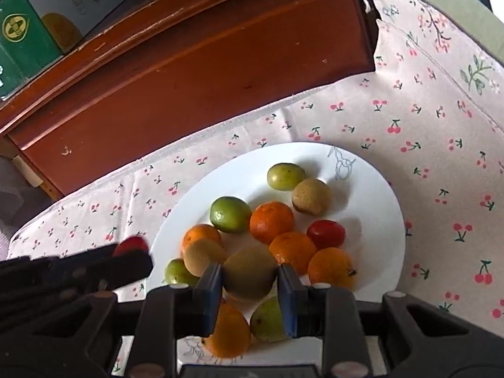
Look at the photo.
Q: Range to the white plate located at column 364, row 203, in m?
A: 0.242 metres
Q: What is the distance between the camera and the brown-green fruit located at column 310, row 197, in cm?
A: 24.6 centimetres
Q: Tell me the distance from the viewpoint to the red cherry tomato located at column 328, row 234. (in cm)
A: 22.5 centimetres
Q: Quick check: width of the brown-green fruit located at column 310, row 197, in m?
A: 0.030 metres
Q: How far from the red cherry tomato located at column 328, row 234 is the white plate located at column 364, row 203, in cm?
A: 4.1 centimetres
